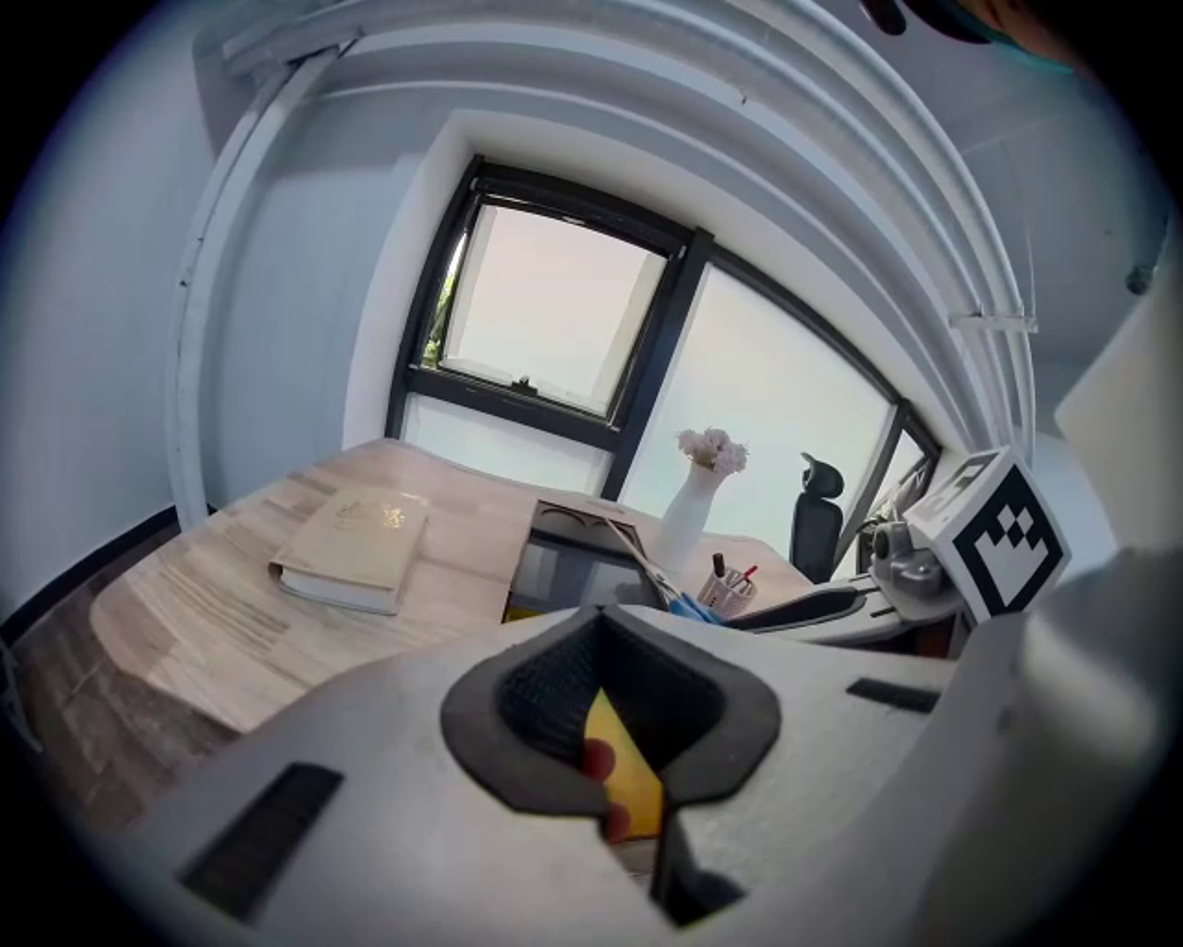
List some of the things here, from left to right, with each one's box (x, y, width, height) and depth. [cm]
1. beige hardcover book: [270, 488, 157, 126], 27.5 cm
2. white vase: [649, 462, 76, 119], 56.4 cm
3. pink flower: [677, 427, 72, 48], 50.4 cm
4. pen holder: [697, 568, 61, 52], 41.5 cm
5. black office chair: [789, 453, 56, 130], 94.3 cm

